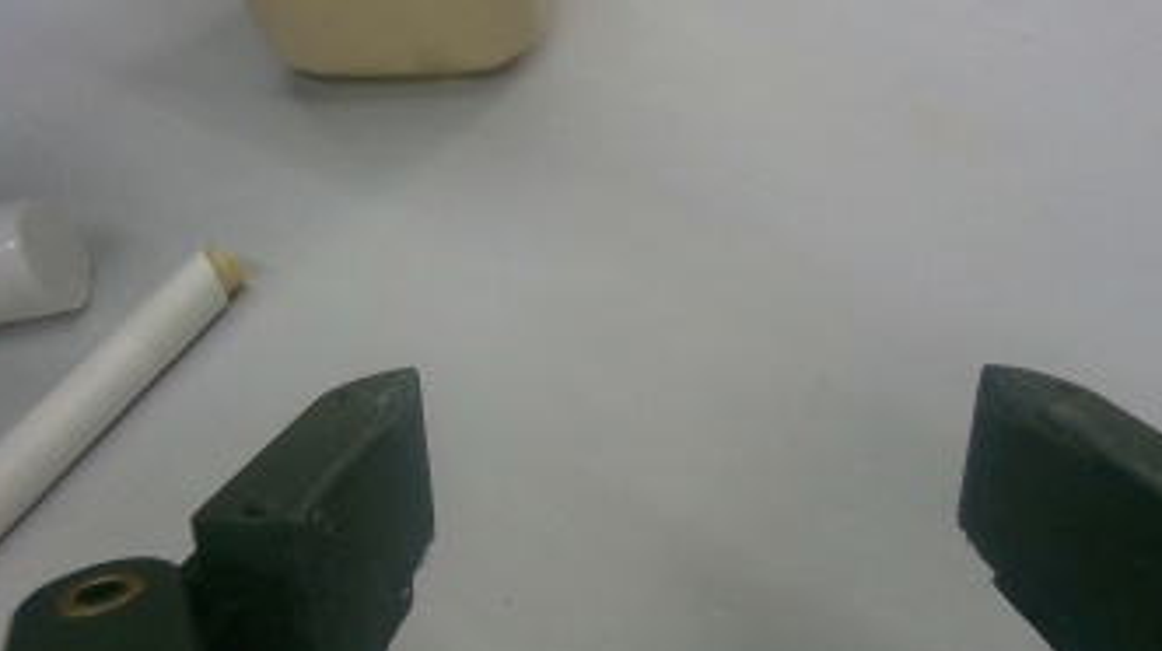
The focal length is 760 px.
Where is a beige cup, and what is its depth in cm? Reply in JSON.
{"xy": [372, 40], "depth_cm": 20.8}
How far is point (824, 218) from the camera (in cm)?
19.5
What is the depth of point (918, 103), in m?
0.218
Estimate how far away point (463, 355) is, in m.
0.176
